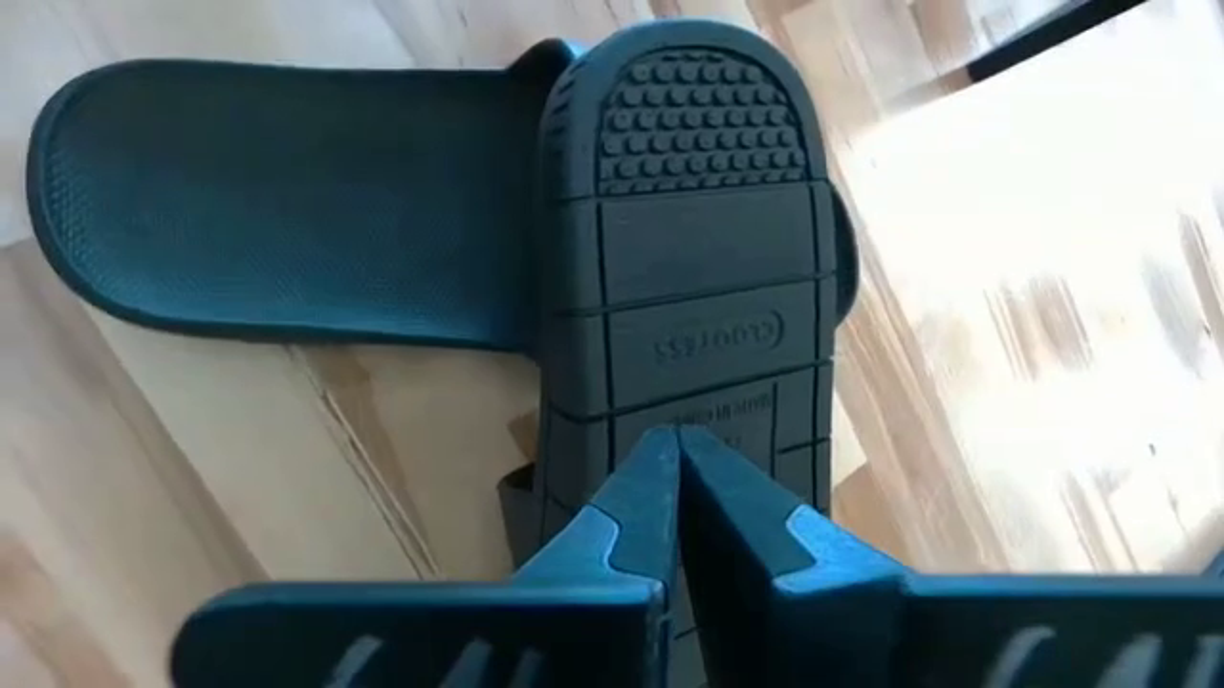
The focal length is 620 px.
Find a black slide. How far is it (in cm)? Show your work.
Location: (274, 201)
Edge pixels: (290, 339), (303, 68)
Size in the image = √((303 − 290)² + (339 − 68)²) = 271 px
Real size ≈ 8.0 cm
Depth = focal length × real size / size in the image = 620 × 8.0 / 271 = 18.3 cm
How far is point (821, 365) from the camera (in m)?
0.171
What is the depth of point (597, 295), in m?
0.142
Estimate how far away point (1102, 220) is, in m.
0.345
